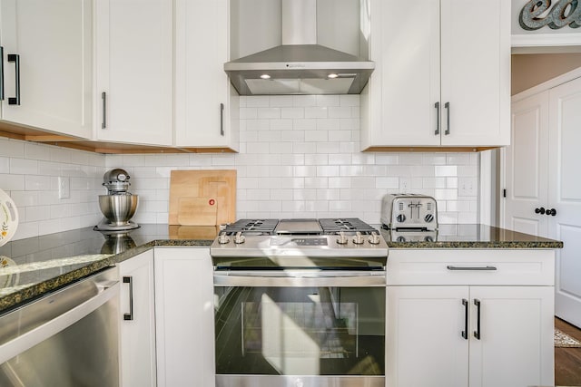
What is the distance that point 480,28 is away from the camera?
1.91 metres

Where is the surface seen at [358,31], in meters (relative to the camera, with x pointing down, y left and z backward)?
(-1.08, -0.45, -2.20)

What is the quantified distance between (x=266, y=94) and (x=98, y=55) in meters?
1.02

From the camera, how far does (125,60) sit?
177 centimetres

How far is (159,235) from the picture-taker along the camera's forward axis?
183 centimetres

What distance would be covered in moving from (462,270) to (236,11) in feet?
6.59

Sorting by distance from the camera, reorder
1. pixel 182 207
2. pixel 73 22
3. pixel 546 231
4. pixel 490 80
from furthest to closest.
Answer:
1. pixel 546 231
2. pixel 182 207
3. pixel 490 80
4. pixel 73 22

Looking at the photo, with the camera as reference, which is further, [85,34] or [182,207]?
[182,207]

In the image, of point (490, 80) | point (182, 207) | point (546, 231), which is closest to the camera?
point (490, 80)

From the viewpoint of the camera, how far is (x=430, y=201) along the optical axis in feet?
6.52

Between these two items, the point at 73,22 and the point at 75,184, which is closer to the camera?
the point at 73,22

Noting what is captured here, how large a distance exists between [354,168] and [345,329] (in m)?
1.11

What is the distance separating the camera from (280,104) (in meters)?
2.31

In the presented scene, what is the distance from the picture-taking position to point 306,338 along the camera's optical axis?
62.6 inches

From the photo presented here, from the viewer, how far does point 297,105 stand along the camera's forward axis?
90.7 inches

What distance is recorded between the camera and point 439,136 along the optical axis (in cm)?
194

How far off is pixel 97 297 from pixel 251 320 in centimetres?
69

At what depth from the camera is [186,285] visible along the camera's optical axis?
168 centimetres

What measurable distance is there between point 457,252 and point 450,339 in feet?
1.42

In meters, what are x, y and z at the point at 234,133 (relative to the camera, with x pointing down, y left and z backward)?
(-0.39, 0.37, -2.17)

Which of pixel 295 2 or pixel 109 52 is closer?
pixel 109 52

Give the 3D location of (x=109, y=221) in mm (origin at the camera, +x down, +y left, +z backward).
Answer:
(174, 1120, -2039)

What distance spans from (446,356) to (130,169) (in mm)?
2261
